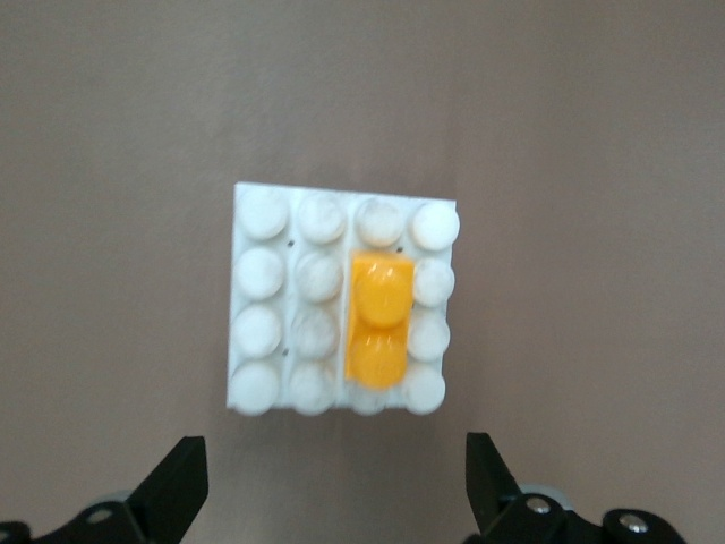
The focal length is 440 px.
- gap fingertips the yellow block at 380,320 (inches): 2.4
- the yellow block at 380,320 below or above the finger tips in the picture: above
